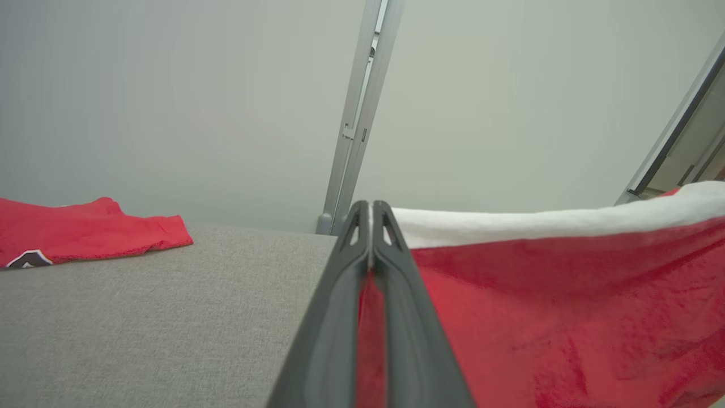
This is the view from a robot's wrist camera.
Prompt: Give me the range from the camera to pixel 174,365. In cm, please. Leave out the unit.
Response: 24.5

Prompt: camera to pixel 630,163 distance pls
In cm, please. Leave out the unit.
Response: 86.2

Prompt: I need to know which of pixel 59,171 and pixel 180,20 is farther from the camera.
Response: pixel 59,171

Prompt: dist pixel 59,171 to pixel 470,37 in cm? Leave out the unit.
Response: 101.4

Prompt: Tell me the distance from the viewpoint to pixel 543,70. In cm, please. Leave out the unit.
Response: 68.7

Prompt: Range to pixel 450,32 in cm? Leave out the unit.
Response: 61.9

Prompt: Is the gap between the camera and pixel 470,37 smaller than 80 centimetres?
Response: Yes.

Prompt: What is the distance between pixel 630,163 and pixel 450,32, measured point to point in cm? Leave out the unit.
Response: 76.2

